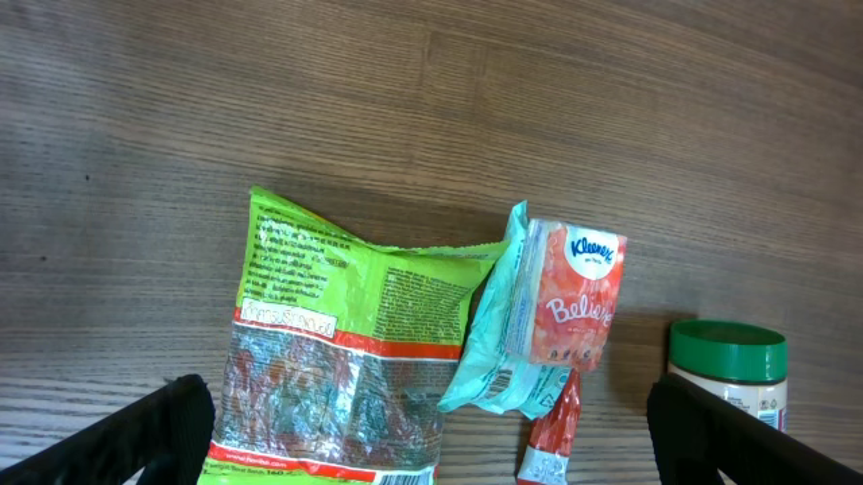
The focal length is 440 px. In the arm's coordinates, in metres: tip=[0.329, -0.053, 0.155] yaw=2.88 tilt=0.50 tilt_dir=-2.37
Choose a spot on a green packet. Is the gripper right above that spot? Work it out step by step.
Green packet: at (352, 307)
Where the gripper would land: (360, 298)
Error right in the picture ≈ -0.004 m
Error up in the picture ≈ -0.005 m
Picture right, in the arm's axes = (cos(yaw), sin(yaw)) = (cos(2.88), sin(2.88)) = (-0.966, 0.259)
Picture up, in the arm's axes = (-sin(yaw), cos(yaw)) = (-0.259, -0.966)
Move = error right · picture right + error up · picture up = -0.004 · (-0.966, 0.259) + (-0.005) · (-0.259, -0.966) = (0.005, 0.004) m
Target = tip + move = (0.329, -0.053) + (0.005, 0.004) = (0.334, -0.049) m
Length of the move = √(0.005² + 0.004²) = 0.006 m
Lined up (within 0.02 m)? 0.006 < 0.02, so yes
